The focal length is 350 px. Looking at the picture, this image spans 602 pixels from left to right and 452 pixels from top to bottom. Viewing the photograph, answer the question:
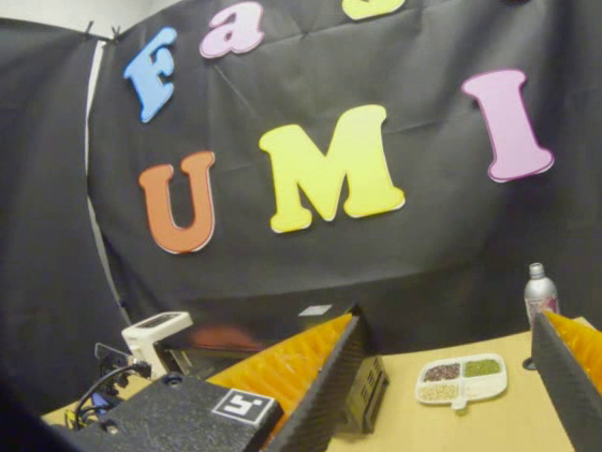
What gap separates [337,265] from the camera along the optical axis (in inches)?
34.60

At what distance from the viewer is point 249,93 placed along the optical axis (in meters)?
0.973

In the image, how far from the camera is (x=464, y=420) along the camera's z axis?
0.408m

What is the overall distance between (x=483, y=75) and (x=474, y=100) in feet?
0.268

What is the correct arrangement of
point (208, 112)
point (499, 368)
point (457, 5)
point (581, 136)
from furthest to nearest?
point (208, 112) → point (457, 5) → point (581, 136) → point (499, 368)

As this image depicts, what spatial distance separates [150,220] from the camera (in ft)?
3.665

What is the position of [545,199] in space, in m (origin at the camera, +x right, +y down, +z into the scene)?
(0.563, -0.062, 0.659)

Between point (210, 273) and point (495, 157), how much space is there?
87.5 centimetres

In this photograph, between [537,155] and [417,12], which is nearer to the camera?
[537,155]

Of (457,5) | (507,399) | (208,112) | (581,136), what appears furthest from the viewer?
(208,112)

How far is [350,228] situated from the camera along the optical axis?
861 mm

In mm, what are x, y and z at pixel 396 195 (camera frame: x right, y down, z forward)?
(229, -82, 809)

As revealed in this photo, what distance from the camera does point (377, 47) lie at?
81.2cm

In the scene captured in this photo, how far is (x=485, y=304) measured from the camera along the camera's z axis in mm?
735

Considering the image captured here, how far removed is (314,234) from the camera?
901 mm

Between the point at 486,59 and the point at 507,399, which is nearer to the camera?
the point at 507,399

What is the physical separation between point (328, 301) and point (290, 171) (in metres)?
0.395

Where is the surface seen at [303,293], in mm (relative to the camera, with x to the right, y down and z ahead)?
(-3, 201, 916)

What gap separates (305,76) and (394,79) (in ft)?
0.848

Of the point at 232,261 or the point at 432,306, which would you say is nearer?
the point at 432,306

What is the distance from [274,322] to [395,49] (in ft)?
2.987

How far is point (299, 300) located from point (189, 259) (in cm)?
39.2

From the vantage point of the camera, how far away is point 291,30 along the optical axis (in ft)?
3.010
